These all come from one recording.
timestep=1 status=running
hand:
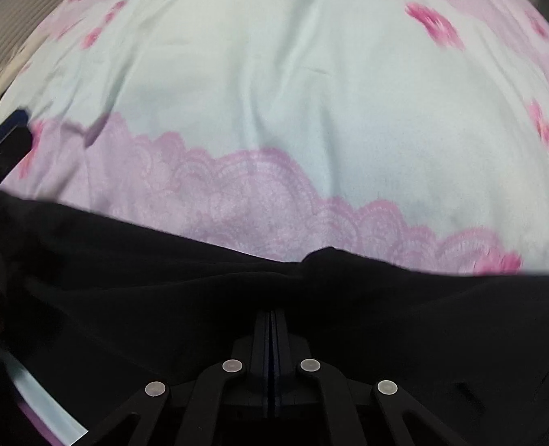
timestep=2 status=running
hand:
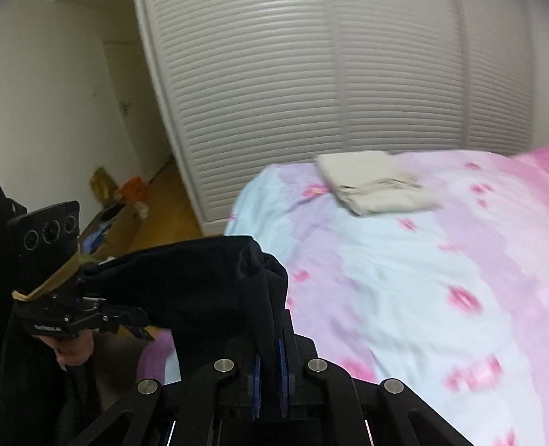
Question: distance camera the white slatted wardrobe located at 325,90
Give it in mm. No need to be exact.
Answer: Roughly 1128 mm from the viewpoint.

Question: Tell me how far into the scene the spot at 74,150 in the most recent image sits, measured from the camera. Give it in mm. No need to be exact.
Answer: It's about 1559 mm away.

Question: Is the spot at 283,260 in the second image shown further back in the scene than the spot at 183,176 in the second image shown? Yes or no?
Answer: no

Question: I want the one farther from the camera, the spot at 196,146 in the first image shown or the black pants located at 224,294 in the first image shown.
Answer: I'd go with the spot at 196,146 in the first image shown.

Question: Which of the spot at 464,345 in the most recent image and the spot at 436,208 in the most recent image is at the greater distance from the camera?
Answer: I think the spot at 436,208 in the most recent image.

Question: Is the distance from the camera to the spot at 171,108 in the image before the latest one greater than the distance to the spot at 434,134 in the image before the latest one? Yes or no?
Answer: yes

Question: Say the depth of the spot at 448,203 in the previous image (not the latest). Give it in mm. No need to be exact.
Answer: I'd estimate 180 mm.

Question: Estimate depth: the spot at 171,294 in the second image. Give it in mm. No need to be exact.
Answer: That's 172 mm.

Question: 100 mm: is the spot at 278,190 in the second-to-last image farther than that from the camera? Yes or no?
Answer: yes

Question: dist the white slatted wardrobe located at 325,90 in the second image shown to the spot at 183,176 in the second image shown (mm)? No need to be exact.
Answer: It's about 907 mm.

